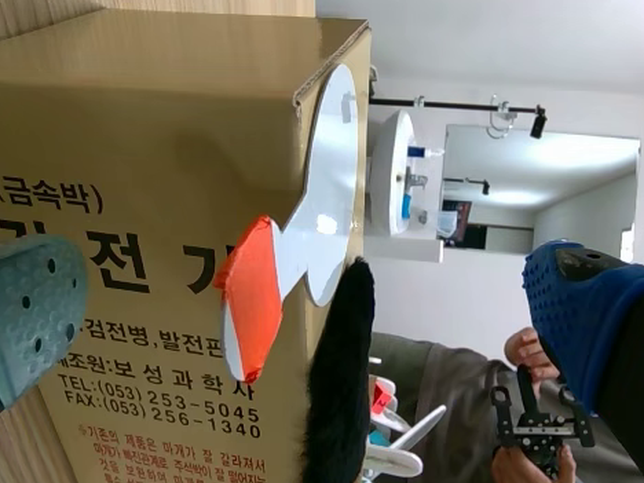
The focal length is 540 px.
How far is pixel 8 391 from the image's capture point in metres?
0.10

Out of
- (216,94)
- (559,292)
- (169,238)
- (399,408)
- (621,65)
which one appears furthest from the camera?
(621,65)

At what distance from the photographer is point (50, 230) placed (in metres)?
0.15

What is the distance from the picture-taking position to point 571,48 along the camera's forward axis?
2065 mm

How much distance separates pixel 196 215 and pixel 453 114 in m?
2.59

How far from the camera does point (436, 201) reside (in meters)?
2.50

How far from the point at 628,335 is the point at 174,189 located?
103 mm

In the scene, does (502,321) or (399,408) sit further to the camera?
(502,321)

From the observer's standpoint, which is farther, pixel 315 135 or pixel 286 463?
pixel 286 463

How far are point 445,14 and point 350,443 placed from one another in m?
2.01

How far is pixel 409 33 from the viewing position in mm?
2111

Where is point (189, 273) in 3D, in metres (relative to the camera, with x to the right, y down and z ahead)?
(-0.035, 0.009, 0.147)

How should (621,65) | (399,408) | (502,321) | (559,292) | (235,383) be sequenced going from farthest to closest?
(502,321)
(621,65)
(399,408)
(235,383)
(559,292)

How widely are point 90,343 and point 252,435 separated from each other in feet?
0.20

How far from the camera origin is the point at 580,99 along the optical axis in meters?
2.44

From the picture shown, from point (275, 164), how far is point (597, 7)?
204.1cm

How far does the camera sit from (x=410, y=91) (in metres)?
2.59

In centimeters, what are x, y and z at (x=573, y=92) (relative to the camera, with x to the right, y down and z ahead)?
(117.9, -69.9, 244.4)

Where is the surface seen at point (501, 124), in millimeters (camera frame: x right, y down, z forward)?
(809, -527, 2374)

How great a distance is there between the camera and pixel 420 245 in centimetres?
232.1

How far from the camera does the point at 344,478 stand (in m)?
0.19

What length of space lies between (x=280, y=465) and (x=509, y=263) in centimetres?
252.4

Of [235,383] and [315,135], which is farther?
[235,383]
